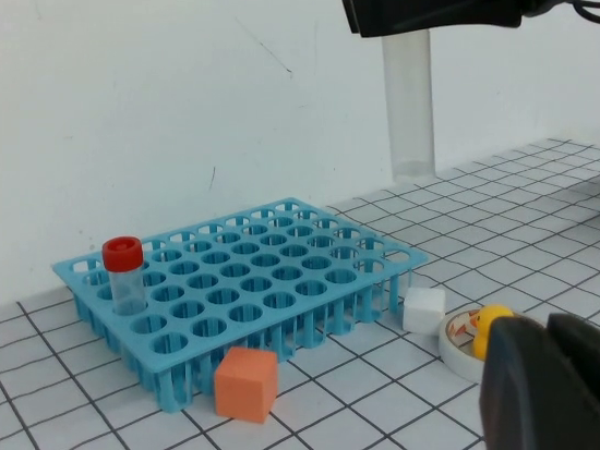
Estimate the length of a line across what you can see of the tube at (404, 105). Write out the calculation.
Actual span ≈ 2.5 cm
Opposite edges: (386, 107), (433, 104)
Span in the image = √((433 − 386)² + (107 − 104)²) = 47 px
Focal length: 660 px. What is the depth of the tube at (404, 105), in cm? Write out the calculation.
Depth = focal length × actual span ÷ span in the image = 660 × 2.5 ÷ 47 = 35.1 cm
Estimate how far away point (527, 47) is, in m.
1.101
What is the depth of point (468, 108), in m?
1.055
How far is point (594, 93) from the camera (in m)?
1.293
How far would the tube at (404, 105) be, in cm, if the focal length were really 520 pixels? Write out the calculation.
Depth = focal length × actual span ÷ span in the image = 520 × 2.5 ÷ 47 = 27.7 cm
